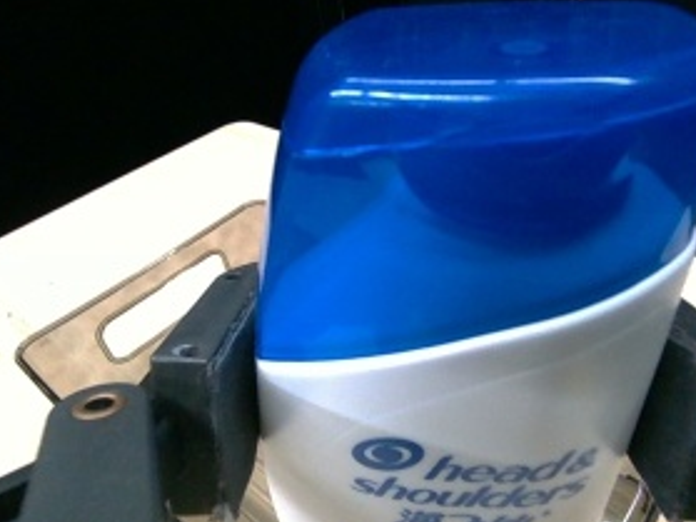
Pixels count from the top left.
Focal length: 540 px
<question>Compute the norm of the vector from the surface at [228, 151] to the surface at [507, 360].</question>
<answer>That's roughly 55.3 centimeters.</answer>
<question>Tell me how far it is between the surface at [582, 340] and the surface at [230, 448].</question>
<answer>I get 4.8 centimeters.</answer>
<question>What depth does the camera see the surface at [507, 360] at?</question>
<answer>6.1 centimeters, roughly.</answer>
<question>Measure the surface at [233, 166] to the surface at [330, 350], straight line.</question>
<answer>The distance is about 50.8 centimeters.</answer>
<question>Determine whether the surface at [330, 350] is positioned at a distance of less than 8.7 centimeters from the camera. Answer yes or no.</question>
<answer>Yes</answer>
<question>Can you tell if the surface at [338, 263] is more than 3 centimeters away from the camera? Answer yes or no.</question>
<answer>Yes</answer>
